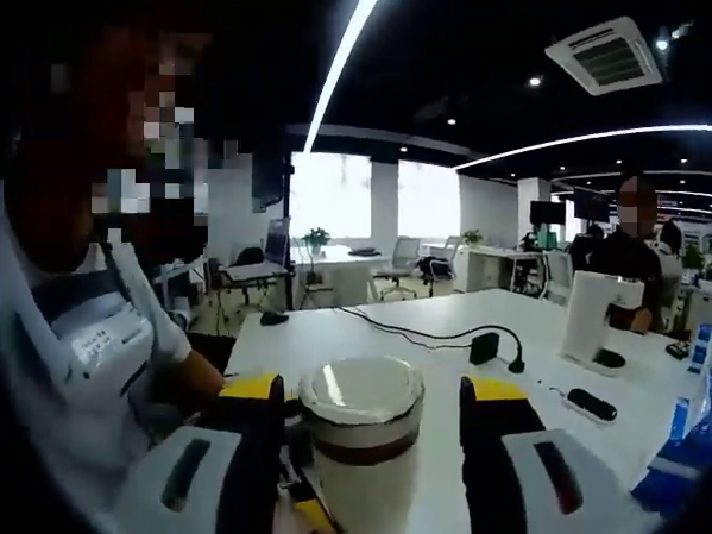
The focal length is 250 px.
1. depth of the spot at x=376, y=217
About 5.32 meters.
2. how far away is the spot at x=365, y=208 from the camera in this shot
About 5.23 meters.
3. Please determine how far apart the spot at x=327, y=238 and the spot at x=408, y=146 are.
About 3.33 meters.
